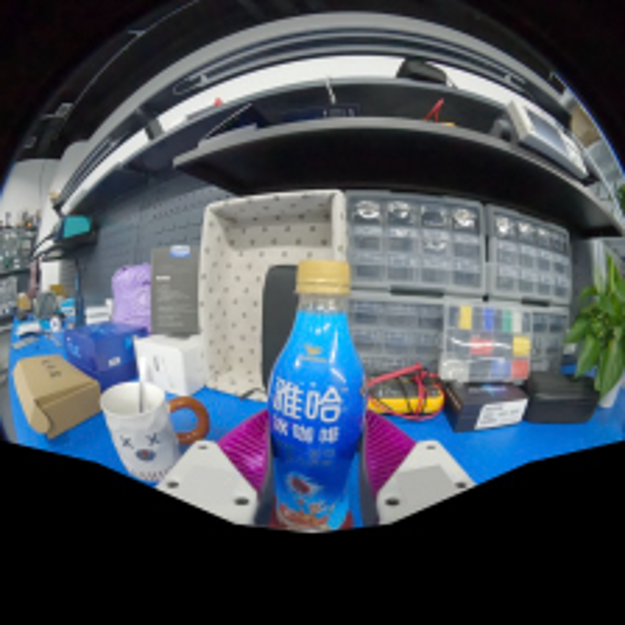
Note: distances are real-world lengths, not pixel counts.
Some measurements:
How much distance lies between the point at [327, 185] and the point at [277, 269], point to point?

31.3 cm

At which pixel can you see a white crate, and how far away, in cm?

[235, 274], 47.4 cm

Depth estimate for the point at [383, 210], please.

40.4 cm

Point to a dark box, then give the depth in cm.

[274, 302], 38.2 cm

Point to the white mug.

[138, 428]

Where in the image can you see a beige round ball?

I don't see the beige round ball anywhere in the frame.

